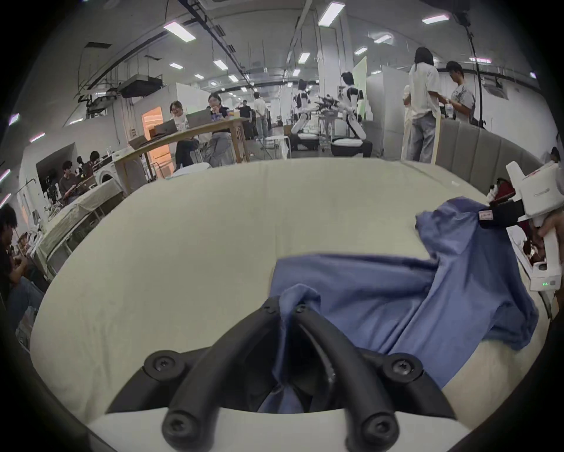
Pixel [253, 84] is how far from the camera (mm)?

Looks like 5673 millimeters.

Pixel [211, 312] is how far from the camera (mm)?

Looks like 196 millimeters.

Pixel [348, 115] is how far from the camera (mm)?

Looks like 2212 millimeters.

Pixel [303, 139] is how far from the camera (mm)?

Looks like 3084 millimeters.

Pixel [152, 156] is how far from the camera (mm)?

Looks like 5313 millimeters.

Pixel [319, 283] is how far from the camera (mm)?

Looks like 184 millimeters.

